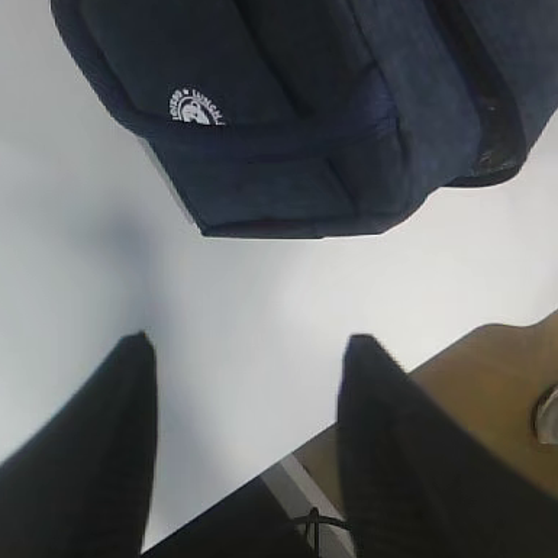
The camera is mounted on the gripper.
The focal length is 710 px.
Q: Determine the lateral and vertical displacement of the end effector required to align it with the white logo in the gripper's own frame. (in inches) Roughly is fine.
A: Adjust 1 inch to the left and 0 inches up.
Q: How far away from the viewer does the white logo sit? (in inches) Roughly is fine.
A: The depth is 12 inches.
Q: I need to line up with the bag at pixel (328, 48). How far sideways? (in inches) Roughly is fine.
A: That's 1 inch to the right.
